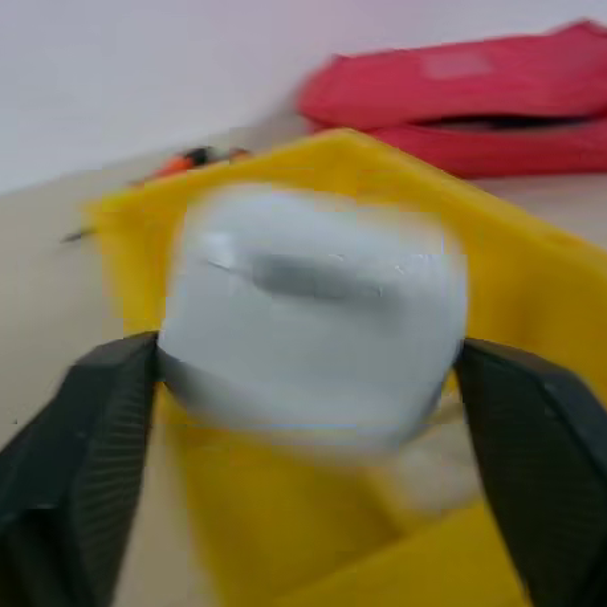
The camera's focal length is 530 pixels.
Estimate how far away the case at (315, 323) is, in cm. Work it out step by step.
Actual span ≈ 5.1 cm
Endpoints: (168, 295), (458, 351)
Span in the image = √((458 − 168)² + (351 − 295)²) = 295 px
Depth = focal length × actual span / span in the image = 530 × 5.1 / 295 = 9.2 cm
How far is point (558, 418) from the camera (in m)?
0.07
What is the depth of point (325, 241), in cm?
9.0
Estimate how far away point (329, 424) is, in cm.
9.1
